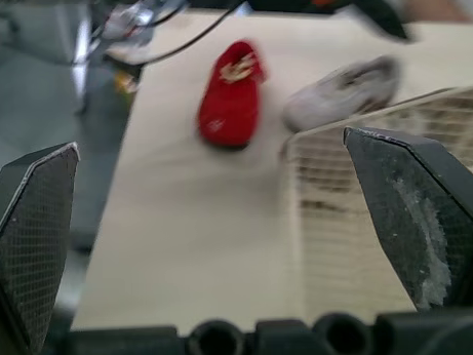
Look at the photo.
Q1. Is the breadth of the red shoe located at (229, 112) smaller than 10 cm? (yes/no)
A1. yes

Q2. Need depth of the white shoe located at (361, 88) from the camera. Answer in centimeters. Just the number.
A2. 47

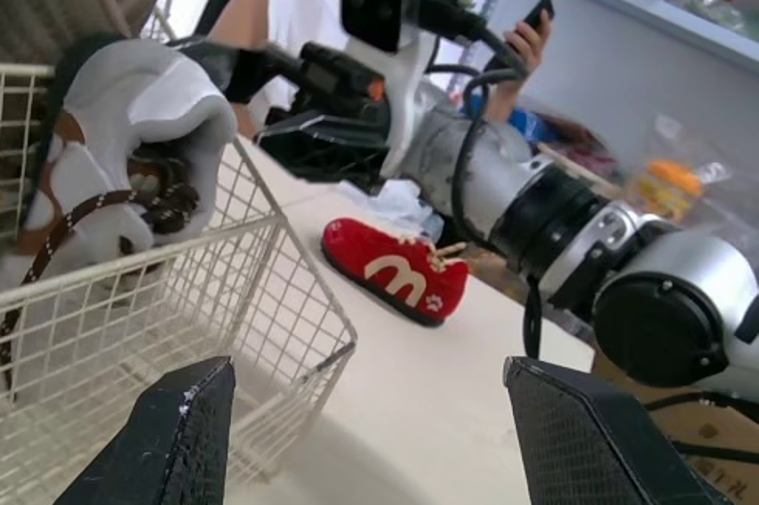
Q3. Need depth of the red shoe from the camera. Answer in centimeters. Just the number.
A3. 60

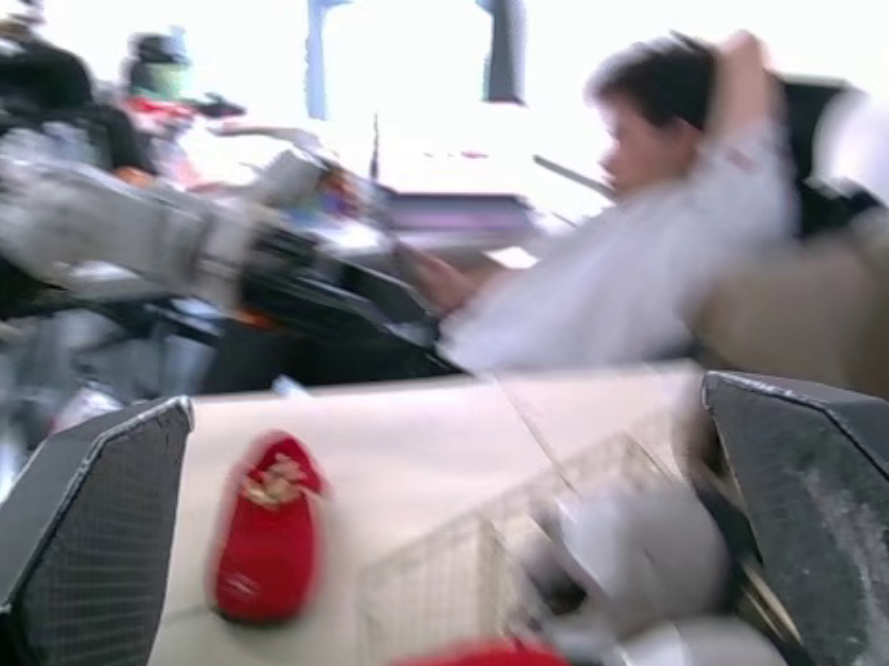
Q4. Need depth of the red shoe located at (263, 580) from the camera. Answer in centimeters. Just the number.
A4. 47

